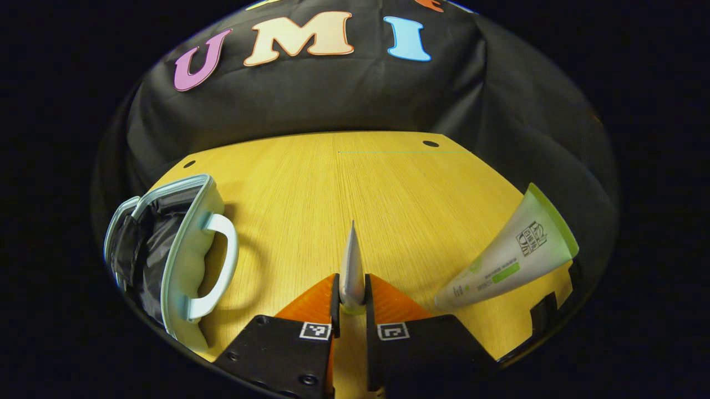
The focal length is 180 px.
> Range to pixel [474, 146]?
23.5 in.
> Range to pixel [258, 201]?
10.8 in.
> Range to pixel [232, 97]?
15.3 in.
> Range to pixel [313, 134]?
21.3 in.
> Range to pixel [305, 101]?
18.3 in.
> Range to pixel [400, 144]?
19.0 in.
